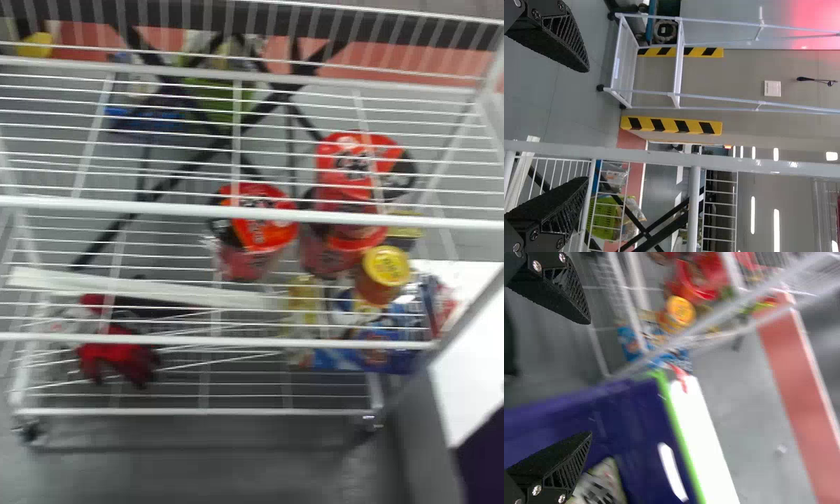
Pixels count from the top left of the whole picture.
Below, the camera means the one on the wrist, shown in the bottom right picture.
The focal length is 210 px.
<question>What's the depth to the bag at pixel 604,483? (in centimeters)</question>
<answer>50.9 centimeters</answer>
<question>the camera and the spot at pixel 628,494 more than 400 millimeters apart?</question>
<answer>yes</answer>
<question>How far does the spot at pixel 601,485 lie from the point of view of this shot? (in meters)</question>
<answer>0.503 meters</answer>
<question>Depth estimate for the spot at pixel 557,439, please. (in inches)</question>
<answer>19.7 inches</answer>
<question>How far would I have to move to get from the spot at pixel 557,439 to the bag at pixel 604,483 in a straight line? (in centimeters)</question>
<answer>15.8 centimeters</answer>
